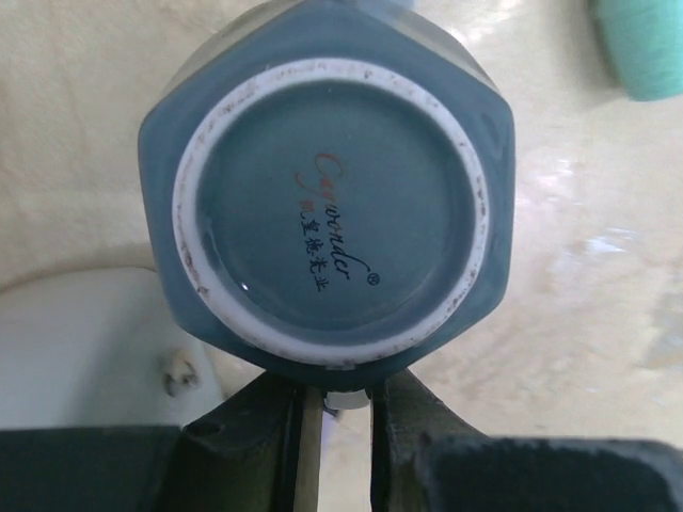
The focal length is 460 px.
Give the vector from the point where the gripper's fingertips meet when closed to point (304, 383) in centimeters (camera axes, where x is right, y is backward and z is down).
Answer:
(-1.0, 5.8, -0.1)

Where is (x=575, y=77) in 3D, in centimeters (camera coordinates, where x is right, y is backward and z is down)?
(9.8, -18.5, -7.5)

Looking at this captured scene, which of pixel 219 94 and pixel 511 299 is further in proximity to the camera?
pixel 511 299

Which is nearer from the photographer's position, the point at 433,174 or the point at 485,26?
the point at 433,174

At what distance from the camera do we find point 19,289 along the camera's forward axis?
0.180 meters

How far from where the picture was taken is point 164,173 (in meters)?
0.074

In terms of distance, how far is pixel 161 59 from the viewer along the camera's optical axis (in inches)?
6.63

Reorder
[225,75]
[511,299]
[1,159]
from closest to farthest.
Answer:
[225,75]
[1,159]
[511,299]

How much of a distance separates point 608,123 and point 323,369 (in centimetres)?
17.9

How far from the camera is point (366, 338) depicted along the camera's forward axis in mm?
82

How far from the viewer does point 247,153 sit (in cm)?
7.4

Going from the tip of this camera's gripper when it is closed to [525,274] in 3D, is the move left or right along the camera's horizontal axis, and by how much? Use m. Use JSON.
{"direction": "right", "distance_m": 0.085}

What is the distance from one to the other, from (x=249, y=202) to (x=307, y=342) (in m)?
0.027

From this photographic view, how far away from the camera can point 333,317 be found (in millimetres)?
83

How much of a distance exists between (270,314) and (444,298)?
0.031m

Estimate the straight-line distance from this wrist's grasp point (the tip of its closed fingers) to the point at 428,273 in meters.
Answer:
0.072

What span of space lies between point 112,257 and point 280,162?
140 millimetres

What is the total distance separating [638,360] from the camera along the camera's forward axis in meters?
0.235

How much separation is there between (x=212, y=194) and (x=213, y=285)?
0.049ft

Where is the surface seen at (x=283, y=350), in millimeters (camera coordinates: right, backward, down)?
(-10, -82, 17)

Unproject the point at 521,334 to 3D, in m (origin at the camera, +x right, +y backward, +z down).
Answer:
(0.089, -0.221, 0.039)

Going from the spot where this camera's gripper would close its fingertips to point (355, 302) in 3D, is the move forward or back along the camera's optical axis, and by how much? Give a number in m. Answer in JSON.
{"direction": "back", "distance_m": 0.066}

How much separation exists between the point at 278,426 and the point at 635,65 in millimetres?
175

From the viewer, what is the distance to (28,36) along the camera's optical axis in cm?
16.2

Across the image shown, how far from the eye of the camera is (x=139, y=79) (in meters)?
0.170

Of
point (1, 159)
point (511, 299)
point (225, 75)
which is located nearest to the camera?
point (225, 75)

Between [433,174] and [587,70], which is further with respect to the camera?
[587,70]
